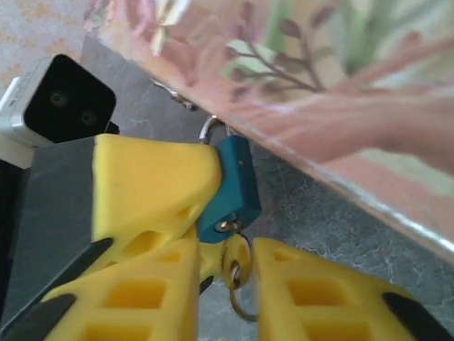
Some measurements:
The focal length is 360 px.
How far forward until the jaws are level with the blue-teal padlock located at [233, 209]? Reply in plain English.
The blue-teal padlock located at [233, 209] lies ahead of the gripper tips, along the gripper axis, by 11 millimeters.

